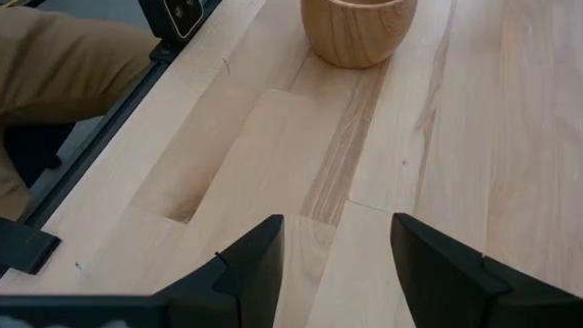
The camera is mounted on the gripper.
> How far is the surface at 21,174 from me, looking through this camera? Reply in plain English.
I'd say 62.2 cm.
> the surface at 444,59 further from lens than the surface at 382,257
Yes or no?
Yes
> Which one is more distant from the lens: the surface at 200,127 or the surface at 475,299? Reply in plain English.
My answer is the surface at 200,127.
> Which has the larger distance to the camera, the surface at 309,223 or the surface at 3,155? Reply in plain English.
The surface at 3,155 is the more distant one.
